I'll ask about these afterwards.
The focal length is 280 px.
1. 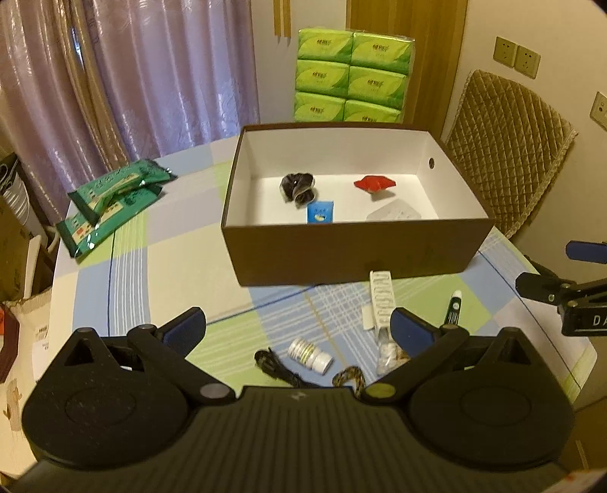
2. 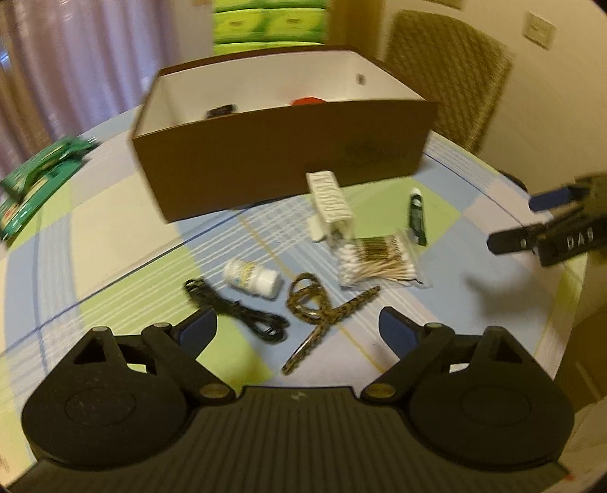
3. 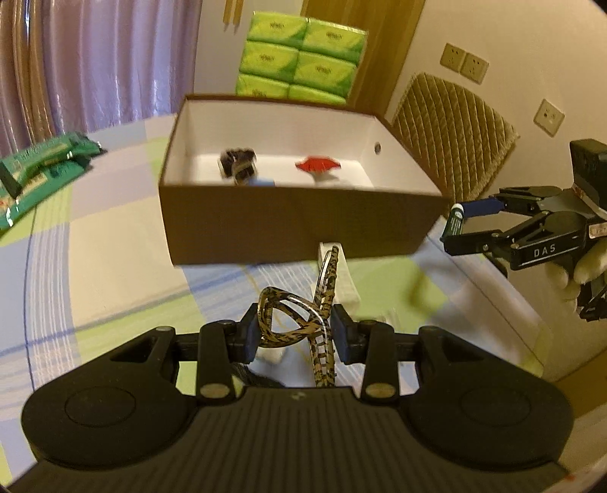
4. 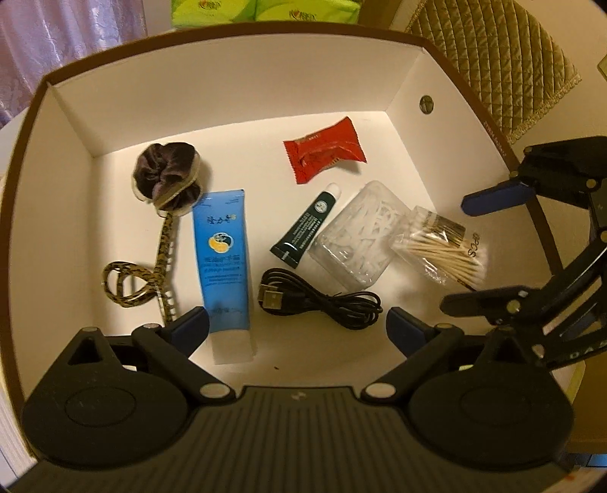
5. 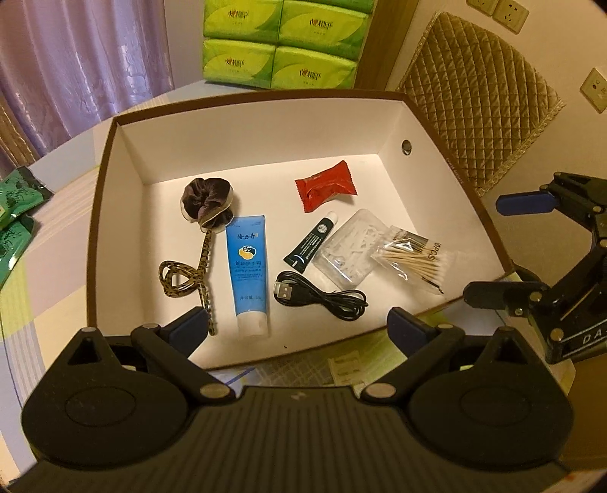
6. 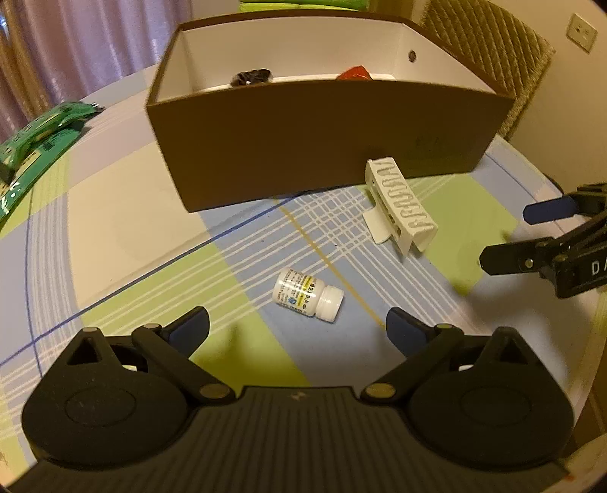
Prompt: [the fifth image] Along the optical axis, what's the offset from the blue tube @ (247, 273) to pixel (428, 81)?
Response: roughly 37.9 centimetres

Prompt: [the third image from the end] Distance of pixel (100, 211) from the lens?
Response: roughly 20.5 centimetres

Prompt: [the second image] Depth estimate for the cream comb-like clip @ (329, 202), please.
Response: roughly 26.3 centimetres

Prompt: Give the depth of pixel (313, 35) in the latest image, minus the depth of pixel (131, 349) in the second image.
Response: 24.4 centimetres

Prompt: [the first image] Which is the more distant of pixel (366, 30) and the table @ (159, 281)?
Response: pixel (366, 30)

